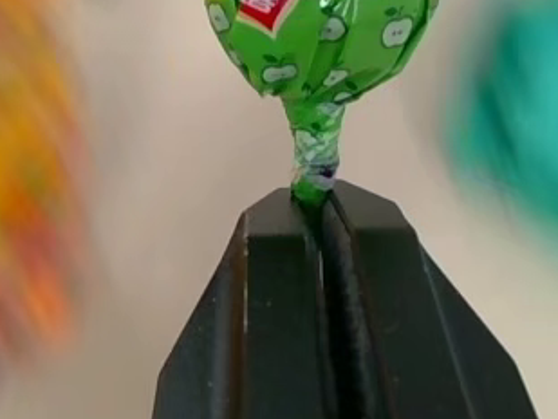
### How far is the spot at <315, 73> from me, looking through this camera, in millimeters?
86 mm from the camera.

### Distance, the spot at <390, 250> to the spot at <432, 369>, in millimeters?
I get 17 mm.

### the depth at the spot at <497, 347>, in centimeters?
Approximately 6.9 cm.

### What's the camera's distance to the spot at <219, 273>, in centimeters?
About 8.0 cm from the camera.

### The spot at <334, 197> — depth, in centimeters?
Estimated at 9.2 cm.

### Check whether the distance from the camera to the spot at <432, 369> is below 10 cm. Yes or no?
yes

